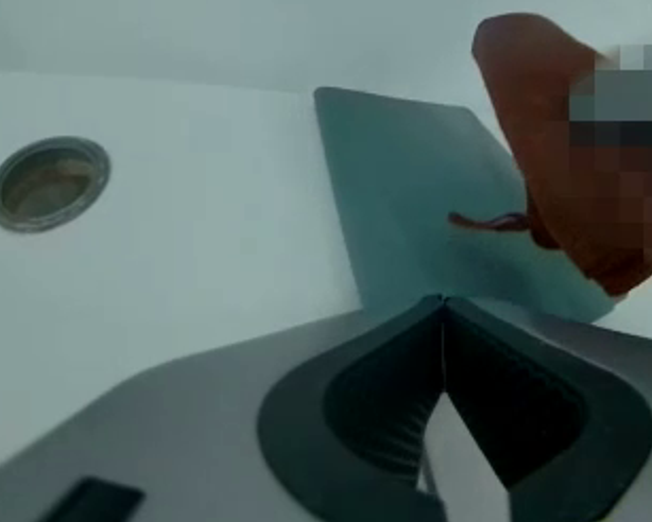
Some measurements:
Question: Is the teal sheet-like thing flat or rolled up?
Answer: The teal sheet-like thing is flat.

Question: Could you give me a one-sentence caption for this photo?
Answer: A gripper's dark jaws face a pale surface with a round metal-rimmed fitting, a flat teal panel and a rust-brown item.

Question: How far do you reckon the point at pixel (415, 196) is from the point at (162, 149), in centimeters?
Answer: 16.1 centimeters.

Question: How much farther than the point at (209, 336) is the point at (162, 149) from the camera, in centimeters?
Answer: 5.1 centimeters.

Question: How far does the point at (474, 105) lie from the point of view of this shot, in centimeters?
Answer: 29.3 centimeters.

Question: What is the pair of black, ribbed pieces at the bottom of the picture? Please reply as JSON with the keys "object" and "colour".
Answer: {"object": "gripper jaws", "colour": "black"}

